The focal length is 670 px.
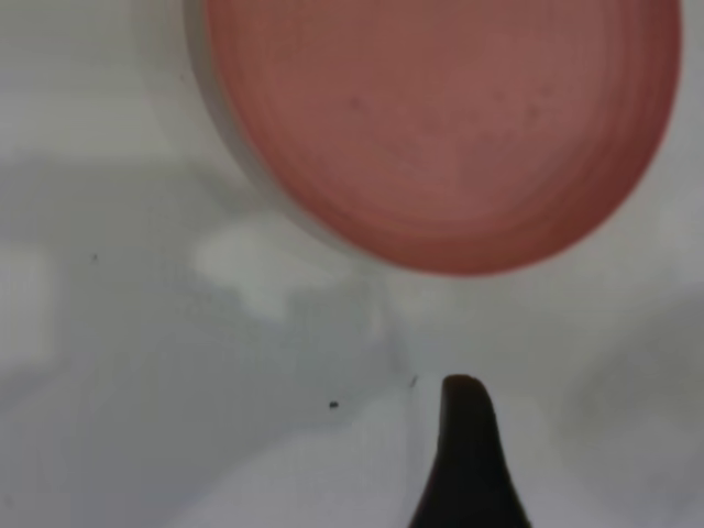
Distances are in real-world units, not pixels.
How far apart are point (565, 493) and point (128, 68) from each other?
0.839ft

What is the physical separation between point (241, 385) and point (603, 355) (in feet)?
0.543

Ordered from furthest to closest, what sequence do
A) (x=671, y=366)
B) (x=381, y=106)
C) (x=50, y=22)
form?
1. (x=671, y=366)
2. (x=381, y=106)
3. (x=50, y=22)

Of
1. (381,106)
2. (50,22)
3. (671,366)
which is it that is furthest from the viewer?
(671,366)

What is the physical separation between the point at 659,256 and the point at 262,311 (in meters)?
0.188

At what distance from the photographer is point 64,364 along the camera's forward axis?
23.6 cm

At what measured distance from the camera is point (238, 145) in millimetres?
250

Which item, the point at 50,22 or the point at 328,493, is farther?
the point at 328,493

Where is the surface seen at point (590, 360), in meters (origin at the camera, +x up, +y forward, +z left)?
(-0.040, 0.308, -0.105)

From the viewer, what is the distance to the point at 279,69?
0.829ft

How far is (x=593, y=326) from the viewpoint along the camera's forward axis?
30.7 cm

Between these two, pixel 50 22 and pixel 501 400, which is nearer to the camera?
pixel 50 22

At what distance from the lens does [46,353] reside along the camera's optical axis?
0.767 feet

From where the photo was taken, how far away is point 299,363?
10.38 inches

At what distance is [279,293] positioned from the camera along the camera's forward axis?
0.850 ft

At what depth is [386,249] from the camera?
0.868 feet

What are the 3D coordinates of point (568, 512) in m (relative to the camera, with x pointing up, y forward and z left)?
(-0.110, 0.311, -0.095)

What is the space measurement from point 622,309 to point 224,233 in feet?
0.604

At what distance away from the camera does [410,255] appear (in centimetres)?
26.7

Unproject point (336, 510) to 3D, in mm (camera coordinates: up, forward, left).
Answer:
(-97, 273, 9)

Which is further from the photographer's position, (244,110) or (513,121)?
(513,121)

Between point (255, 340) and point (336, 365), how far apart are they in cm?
3.4

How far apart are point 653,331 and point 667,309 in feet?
0.041
